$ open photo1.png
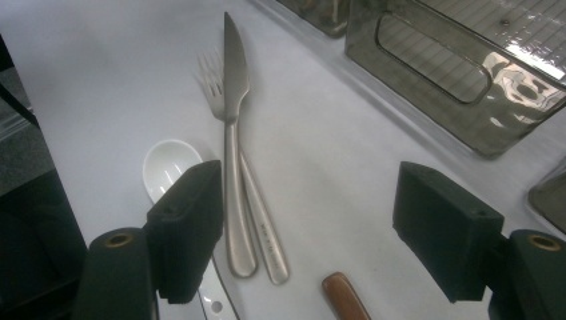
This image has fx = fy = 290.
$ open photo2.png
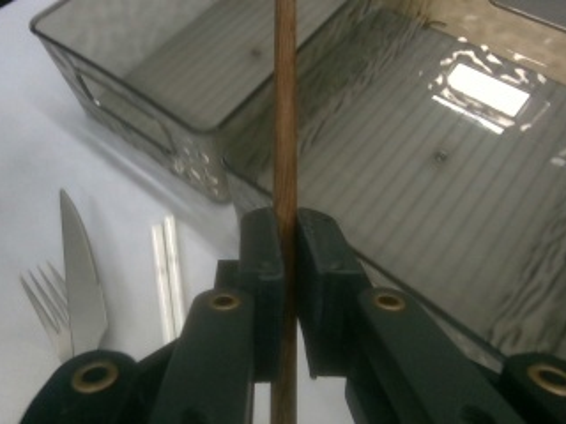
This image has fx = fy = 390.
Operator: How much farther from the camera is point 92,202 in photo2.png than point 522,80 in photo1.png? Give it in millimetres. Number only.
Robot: 105
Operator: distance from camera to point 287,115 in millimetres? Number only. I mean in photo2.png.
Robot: 93
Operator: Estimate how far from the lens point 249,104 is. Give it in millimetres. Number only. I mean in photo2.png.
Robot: 195
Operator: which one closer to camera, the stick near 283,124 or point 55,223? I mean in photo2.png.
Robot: stick near 283,124
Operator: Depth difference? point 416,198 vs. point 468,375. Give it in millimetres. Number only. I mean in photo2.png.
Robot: 204
